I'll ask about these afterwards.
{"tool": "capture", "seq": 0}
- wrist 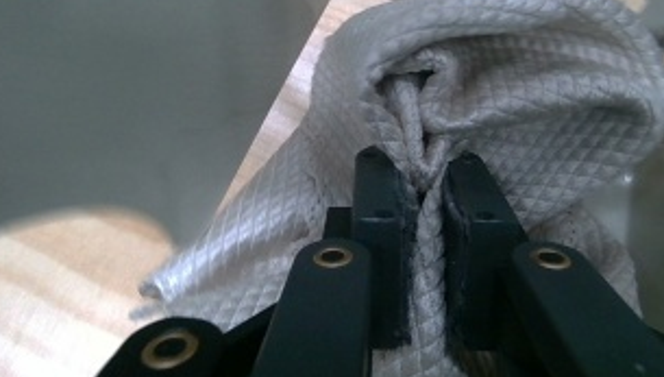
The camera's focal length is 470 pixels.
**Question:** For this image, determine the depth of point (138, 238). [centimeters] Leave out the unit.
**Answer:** 11.9

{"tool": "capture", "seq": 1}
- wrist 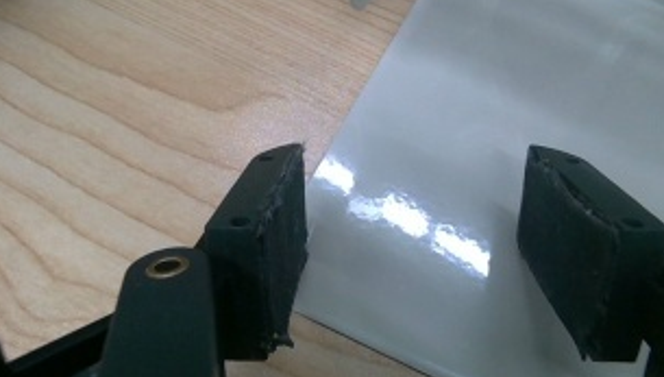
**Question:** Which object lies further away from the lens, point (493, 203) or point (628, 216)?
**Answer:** point (493, 203)

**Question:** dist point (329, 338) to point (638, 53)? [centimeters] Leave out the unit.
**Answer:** 11.9

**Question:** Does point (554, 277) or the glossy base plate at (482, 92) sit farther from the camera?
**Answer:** glossy base plate at (482, 92)

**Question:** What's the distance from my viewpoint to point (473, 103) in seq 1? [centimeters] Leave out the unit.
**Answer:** 12.6

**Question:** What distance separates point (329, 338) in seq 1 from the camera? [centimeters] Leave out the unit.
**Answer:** 10.1

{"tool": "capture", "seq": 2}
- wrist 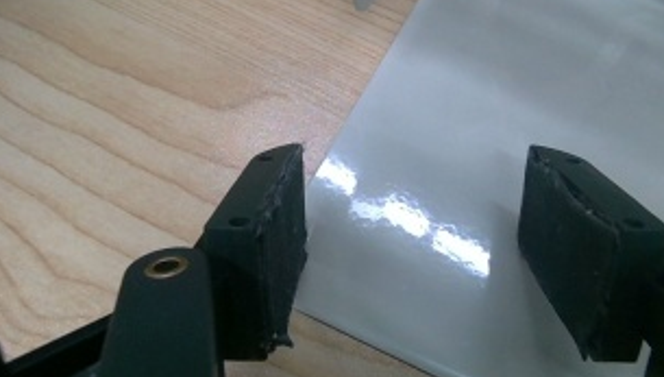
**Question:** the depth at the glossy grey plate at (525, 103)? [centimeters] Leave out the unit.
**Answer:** 12.4

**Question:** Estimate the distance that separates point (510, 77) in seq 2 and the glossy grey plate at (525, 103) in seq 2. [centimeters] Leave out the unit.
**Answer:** 1.0

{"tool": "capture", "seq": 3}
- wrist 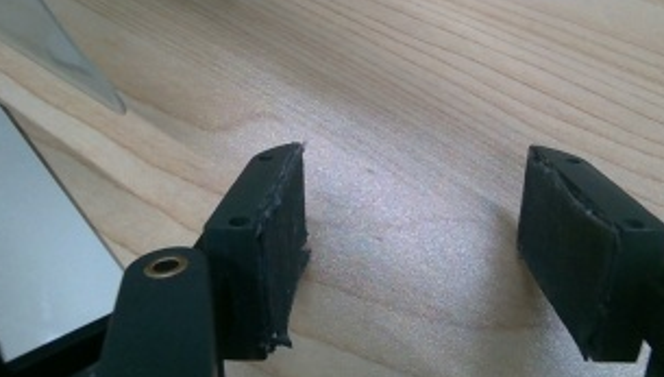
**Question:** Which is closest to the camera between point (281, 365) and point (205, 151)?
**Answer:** point (281, 365)

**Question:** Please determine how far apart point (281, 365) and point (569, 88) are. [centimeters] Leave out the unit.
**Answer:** 10.2

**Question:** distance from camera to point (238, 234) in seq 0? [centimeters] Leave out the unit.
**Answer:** 9.8

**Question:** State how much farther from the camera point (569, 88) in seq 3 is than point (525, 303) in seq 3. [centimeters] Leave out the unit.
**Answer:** 2.4

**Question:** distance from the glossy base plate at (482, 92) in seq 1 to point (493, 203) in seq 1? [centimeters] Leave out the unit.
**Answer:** 3.4

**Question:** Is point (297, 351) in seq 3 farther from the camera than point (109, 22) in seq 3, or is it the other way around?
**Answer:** point (109, 22) in seq 3

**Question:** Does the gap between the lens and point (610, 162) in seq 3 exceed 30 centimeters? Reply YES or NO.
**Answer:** NO

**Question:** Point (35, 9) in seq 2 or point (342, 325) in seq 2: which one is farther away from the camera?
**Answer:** point (35, 9) in seq 2

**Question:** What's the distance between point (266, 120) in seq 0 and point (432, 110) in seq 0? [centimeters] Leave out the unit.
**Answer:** 4.1

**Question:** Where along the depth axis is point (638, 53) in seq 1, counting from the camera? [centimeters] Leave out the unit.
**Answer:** 13.0

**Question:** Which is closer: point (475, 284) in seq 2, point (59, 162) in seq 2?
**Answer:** point (475, 284) in seq 2

